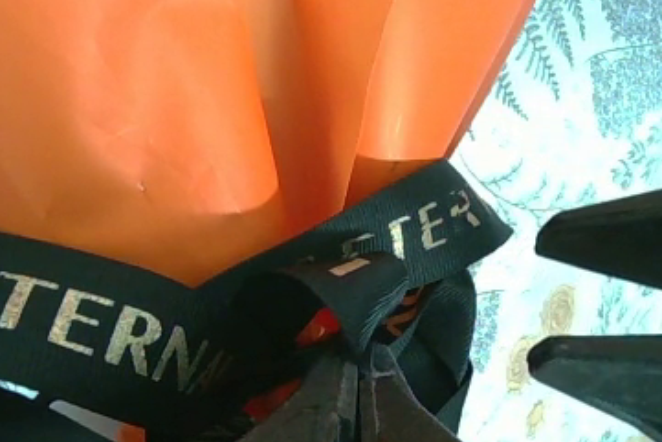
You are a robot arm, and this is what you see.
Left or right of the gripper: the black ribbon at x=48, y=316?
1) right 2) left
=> 2)
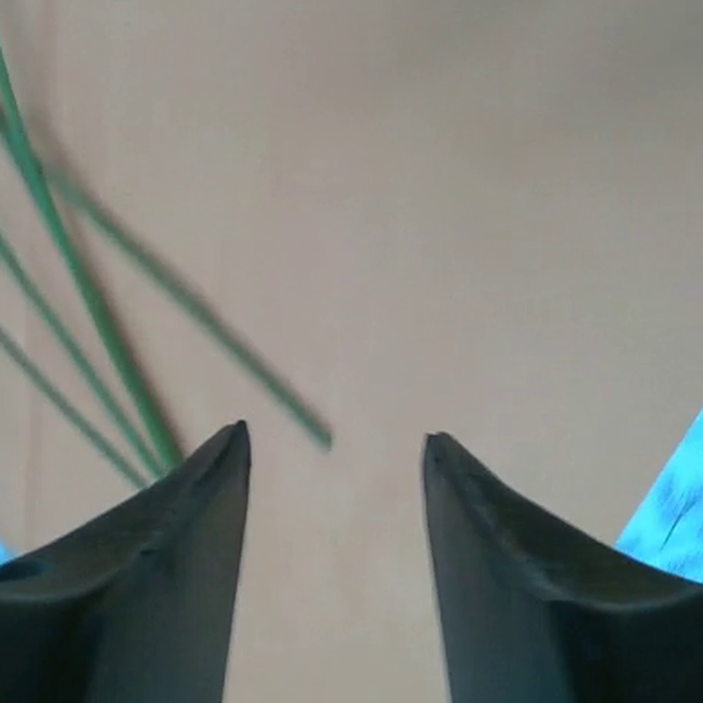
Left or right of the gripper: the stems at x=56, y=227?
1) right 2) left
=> 2)
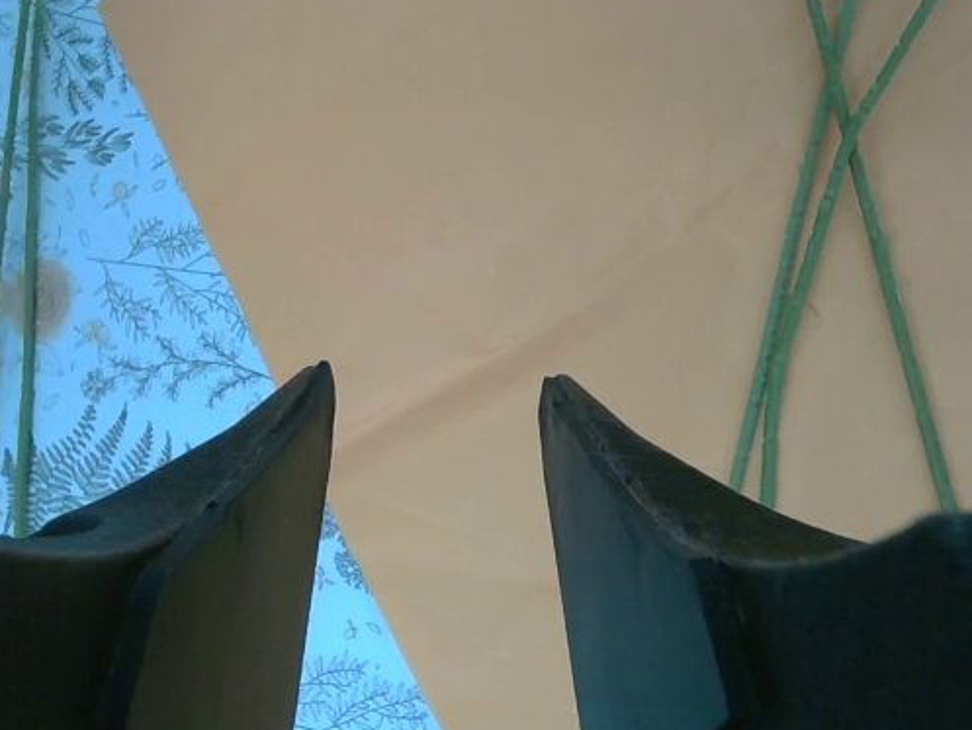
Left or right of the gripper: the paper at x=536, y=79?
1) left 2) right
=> 2)
